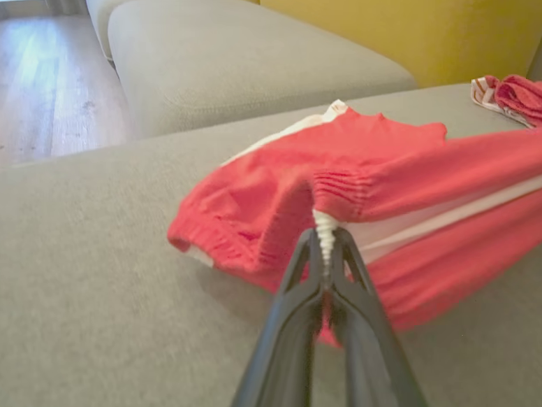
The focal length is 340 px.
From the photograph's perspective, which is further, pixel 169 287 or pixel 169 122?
pixel 169 122

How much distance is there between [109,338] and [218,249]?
7.4 cm

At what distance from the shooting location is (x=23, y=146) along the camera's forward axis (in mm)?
1187

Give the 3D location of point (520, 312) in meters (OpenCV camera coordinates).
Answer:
(0.158, 0.069, 0.193)

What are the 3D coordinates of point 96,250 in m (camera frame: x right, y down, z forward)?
(-0.116, 0.031, 0.247)

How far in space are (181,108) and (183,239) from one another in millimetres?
421

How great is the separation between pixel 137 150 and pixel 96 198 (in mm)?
91

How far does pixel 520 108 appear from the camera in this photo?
39.2cm

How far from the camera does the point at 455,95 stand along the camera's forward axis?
500 mm

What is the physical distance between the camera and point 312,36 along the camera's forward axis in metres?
0.866

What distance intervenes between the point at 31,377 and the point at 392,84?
2.373 ft

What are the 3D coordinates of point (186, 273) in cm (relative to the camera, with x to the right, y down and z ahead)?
(-5.2, 4.4, 22.6)

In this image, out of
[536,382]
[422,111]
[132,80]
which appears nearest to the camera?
[536,382]

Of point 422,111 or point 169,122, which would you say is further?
point 169,122

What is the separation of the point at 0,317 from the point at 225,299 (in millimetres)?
125

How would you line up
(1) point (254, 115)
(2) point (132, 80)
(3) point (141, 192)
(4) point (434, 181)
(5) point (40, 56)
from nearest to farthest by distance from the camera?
(4) point (434, 181), (3) point (141, 192), (1) point (254, 115), (2) point (132, 80), (5) point (40, 56)

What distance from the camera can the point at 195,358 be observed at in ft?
0.599

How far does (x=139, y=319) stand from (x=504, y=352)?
0.209m

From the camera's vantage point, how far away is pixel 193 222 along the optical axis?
21.7 centimetres

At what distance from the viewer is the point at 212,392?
16.9 centimetres

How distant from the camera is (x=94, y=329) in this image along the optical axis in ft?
0.652

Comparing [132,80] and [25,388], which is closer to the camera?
[25,388]

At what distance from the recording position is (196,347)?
187 mm
